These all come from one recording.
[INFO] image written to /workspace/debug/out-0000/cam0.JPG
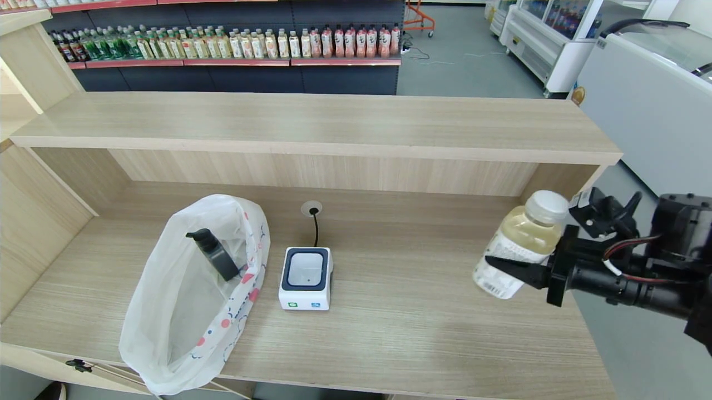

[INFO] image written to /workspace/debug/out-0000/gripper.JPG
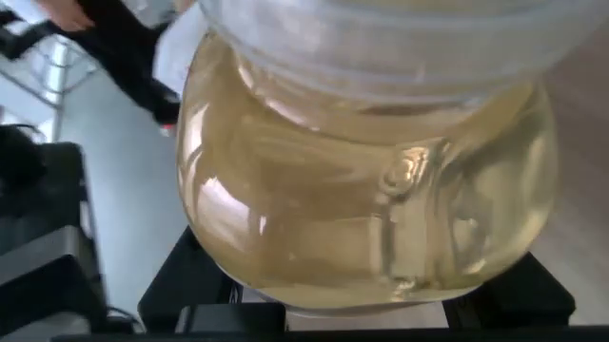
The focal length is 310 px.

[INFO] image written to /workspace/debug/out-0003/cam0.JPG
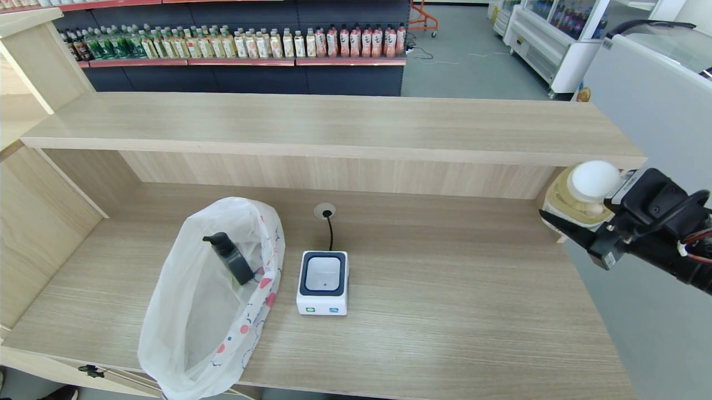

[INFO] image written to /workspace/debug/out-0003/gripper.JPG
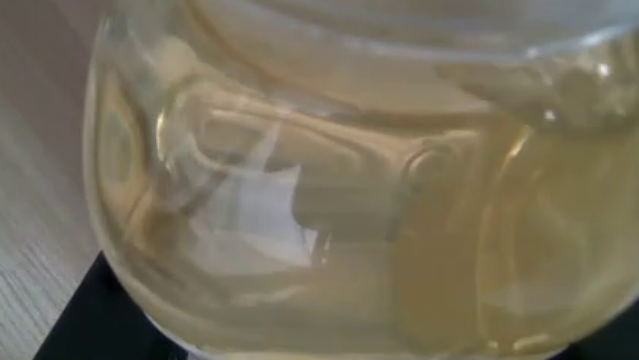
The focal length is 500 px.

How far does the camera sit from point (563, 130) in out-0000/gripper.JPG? 31 centimeters
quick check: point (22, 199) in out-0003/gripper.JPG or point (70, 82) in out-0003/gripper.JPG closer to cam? Point (22, 199) in out-0003/gripper.JPG
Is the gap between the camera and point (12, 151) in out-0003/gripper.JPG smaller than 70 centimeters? Yes
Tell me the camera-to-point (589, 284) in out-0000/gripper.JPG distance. 24 centimeters
